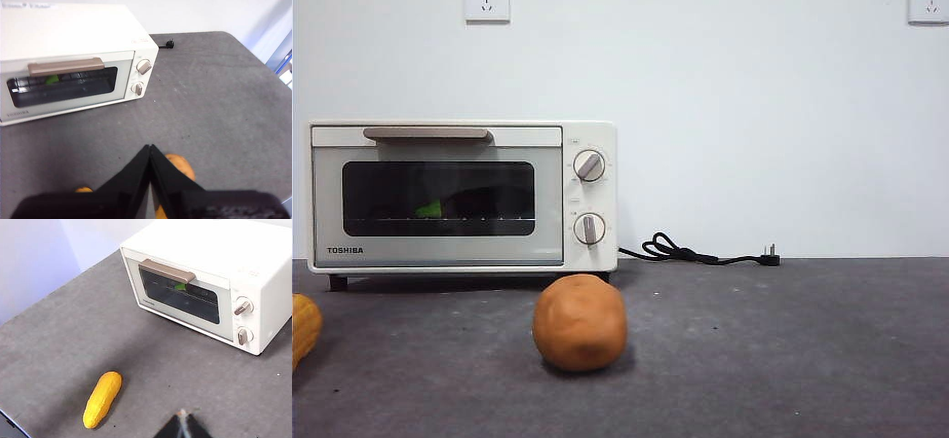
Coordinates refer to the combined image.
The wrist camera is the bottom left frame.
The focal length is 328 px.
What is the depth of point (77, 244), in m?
1.588
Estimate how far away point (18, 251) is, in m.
1.495
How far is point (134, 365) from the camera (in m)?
0.758
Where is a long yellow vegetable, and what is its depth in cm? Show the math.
Position in the image: (103, 397)
Edges: (86, 428), (116, 371)
Span in pixels = sqrt((116 - 86)**2 + (428 - 371)**2) = 64 px
Real span ~ 13.2 cm
Distance from the camera = focal length * real span / span in pixels = 328 * 13.2 / 64 = 67.6 cm
